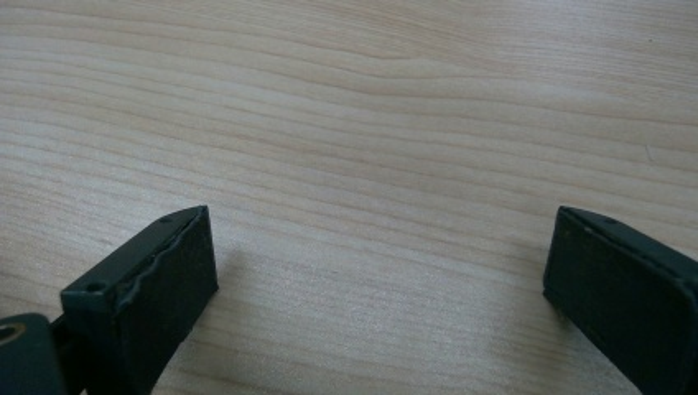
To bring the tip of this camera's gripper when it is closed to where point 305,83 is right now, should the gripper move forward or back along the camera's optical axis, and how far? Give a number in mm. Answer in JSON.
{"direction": "forward", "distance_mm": 19}

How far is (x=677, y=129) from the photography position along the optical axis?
12.1 centimetres

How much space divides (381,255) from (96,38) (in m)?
0.143

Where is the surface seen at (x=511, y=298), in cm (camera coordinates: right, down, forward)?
(4.4, 2.7, 9.5)

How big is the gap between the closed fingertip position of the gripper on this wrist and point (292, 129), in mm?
42

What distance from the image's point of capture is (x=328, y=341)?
9.1 centimetres

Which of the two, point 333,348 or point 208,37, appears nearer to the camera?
point 333,348

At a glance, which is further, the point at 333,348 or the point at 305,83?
the point at 305,83

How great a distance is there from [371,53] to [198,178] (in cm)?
7.9

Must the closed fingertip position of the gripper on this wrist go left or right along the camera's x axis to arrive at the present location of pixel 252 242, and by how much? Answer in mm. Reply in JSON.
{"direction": "left", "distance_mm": 36}

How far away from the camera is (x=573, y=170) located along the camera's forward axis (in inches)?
4.47

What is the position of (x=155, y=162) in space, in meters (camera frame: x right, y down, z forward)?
(-0.063, -0.011, 0.116)

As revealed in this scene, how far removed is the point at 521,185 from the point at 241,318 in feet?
0.298

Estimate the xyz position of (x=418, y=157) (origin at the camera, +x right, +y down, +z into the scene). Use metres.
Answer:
(0.023, -0.013, 0.116)

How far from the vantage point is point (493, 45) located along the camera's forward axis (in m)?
0.139

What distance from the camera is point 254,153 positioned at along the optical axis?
0.117 m

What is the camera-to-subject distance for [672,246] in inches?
4.01

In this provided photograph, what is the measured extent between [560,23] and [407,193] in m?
0.104

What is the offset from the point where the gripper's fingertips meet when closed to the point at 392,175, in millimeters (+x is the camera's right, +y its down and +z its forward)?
(5, -13, 1)

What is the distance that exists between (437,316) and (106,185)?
10.7 cm

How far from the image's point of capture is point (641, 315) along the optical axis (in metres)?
0.062

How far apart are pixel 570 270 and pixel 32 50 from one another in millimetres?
198

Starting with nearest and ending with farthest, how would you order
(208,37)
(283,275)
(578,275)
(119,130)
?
(578,275)
(283,275)
(119,130)
(208,37)

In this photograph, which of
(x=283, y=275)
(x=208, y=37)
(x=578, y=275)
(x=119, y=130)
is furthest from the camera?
(x=208, y=37)

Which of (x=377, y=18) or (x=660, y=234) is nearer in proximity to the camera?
(x=660, y=234)

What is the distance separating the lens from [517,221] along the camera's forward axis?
106mm

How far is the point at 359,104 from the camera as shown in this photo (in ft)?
0.414
